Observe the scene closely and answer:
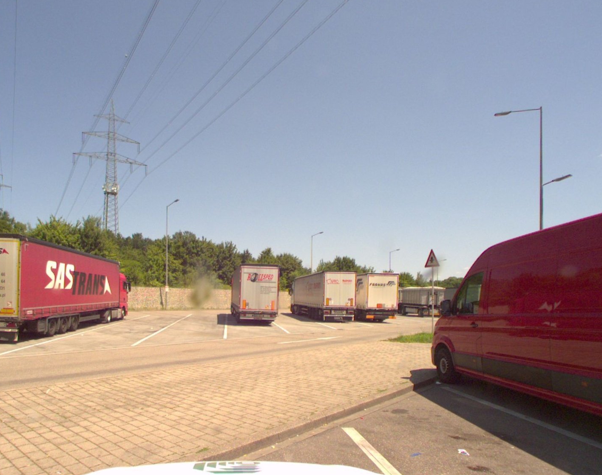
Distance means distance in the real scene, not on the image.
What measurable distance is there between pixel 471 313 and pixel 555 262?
6.78 ft

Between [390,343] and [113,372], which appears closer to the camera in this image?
[113,372]

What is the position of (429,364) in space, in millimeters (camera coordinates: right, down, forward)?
(2926, 2985, 10150)

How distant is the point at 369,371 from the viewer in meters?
8.78

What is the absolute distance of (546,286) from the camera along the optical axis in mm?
5956

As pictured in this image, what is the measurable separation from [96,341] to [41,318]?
8.05 ft

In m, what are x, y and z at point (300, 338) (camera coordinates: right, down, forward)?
(-0.14, 4.49, 18.51)

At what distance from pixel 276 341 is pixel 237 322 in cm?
1245

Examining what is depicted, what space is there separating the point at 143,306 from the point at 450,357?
1614 inches

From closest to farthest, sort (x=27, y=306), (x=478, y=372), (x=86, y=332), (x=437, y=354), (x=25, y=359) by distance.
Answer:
(x=478, y=372) → (x=437, y=354) → (x=25, y=359) → (x=27, y=306) → (x=86, y=332)

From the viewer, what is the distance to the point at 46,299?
15.4 metres

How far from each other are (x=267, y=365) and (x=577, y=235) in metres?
5.99

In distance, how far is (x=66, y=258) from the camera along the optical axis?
1758 cm

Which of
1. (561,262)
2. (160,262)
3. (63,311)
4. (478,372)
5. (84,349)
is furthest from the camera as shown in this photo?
(160,262)

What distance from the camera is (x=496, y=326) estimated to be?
270 inches

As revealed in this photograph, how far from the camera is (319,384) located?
7.24 m

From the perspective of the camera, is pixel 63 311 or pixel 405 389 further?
pixel 63 311

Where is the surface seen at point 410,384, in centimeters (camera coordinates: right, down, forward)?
(191, 264, 764)

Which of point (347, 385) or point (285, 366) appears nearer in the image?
point (347, 385)

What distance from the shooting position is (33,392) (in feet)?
17.9

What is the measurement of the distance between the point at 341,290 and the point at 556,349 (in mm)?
27458

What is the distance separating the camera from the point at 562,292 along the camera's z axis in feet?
18.6

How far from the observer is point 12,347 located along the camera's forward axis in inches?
488
